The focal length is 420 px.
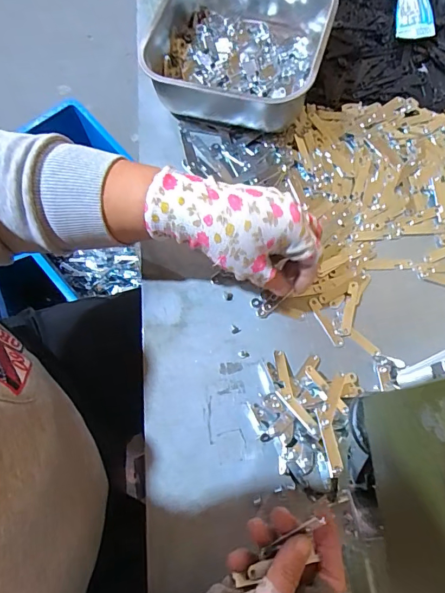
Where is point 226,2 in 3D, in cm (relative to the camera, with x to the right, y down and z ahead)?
(0.5, -34.1, 50.5)

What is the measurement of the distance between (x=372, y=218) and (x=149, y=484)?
13.33 inches

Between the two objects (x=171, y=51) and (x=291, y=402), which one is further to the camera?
(x=171, y=51)

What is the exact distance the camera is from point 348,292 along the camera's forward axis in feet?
1.345

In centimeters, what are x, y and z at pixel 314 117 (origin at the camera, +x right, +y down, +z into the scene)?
(10.2, -19.7, 47.3)

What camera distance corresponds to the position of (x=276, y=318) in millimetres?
405

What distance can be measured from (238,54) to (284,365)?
0.357 meters

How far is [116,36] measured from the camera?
5.197 feet

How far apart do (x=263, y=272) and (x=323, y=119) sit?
0.769 ft

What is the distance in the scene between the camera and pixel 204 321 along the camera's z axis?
0.402m

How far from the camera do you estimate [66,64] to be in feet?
5.499

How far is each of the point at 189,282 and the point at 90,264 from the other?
669 mm

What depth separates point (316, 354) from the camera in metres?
0.392

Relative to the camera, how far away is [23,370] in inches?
12.77

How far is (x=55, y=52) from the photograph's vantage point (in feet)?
5.395

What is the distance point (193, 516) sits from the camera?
34.6 centimetres

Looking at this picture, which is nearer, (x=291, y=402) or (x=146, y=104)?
(x=291, y=402)

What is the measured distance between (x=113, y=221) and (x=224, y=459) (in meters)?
0.222

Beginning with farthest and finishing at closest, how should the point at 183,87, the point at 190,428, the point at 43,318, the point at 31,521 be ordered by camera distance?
1. the point at 43,318
2. the point at 183,87
3. the point at 190,428
4. the point at 31,521

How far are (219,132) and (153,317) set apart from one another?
0.223 m

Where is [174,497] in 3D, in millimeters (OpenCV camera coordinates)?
(-41, 172, 347)

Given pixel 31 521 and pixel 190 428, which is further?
pixel 190 428

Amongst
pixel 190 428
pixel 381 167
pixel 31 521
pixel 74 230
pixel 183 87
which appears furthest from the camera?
pixel 381 167
